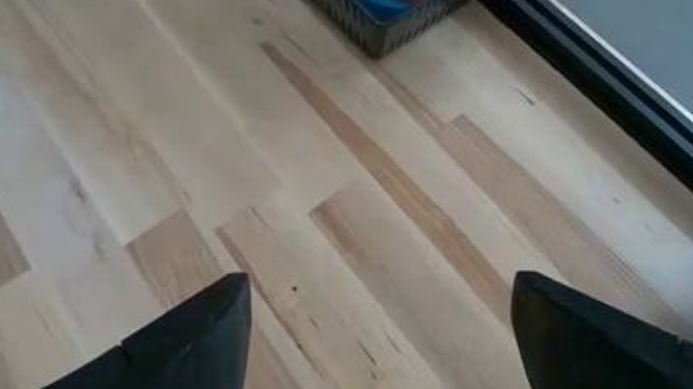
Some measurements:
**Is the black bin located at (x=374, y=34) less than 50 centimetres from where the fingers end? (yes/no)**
Yes.

